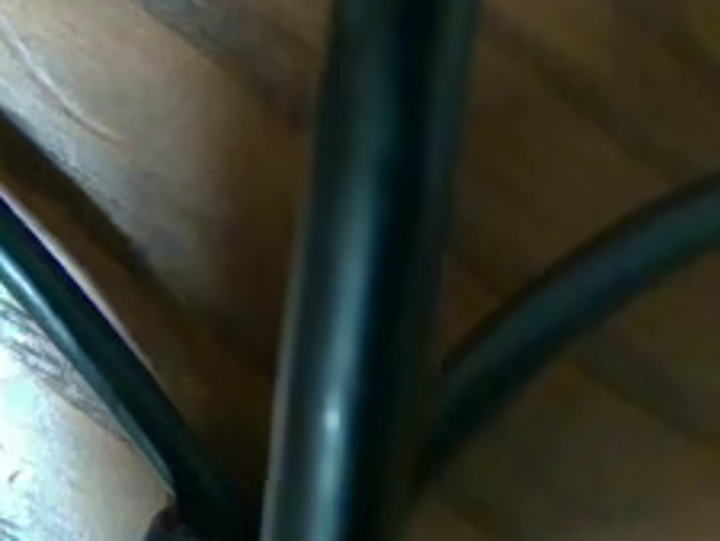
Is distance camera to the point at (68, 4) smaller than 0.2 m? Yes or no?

yes

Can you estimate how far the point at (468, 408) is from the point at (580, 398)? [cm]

1.1 cm

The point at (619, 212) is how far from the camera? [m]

0.091 m

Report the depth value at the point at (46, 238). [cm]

8.7 cm

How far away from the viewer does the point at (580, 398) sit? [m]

0.097 m

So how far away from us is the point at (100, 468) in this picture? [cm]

9.5 cm

